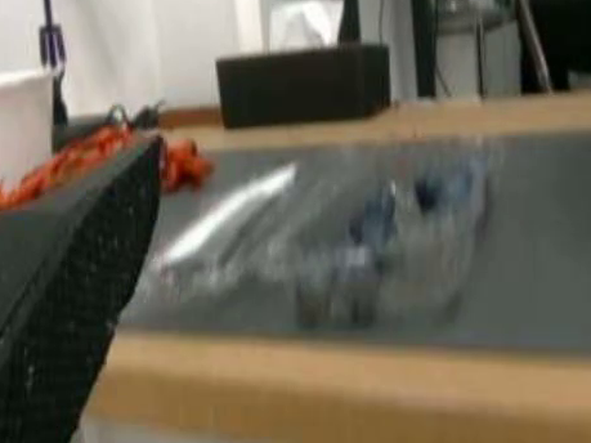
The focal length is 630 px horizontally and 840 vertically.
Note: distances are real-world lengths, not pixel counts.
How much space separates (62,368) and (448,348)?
0.190 metres

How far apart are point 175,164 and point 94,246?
1.648 ft

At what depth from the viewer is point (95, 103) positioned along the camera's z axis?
45.17 inches

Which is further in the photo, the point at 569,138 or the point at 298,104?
the point at 298,104

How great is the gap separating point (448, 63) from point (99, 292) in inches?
72.94

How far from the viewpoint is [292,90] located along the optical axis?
852mm

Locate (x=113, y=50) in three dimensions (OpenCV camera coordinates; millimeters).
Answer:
(-313, -224, 1110)

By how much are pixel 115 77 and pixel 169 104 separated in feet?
0.456

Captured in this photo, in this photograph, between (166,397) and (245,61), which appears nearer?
(166,397)

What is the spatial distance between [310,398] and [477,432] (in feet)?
0.214

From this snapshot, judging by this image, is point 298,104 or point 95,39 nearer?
point 298,104

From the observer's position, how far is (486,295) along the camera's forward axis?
0.291 m

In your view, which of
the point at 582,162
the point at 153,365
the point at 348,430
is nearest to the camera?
the point at 348,430

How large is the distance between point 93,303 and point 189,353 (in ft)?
0.653

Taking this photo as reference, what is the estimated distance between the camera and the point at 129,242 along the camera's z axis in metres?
0.112

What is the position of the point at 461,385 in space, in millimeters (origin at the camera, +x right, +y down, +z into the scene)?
(62, 46, 232)

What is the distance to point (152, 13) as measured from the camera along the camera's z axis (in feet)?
3.456

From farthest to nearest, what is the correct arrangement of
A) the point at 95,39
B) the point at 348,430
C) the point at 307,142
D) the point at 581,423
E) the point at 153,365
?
the point at 95,39 > the point at 307,142 > the point at 153,365 > the point at 348,430 > the point at 581,423

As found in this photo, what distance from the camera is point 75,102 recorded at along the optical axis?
1168mm

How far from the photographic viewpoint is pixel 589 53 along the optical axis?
2.398 m

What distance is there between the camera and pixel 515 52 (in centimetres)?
246.9

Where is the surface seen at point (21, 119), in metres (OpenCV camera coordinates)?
(-0.250, -0.072, 0.600)

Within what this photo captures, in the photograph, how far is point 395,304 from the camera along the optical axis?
0.290m
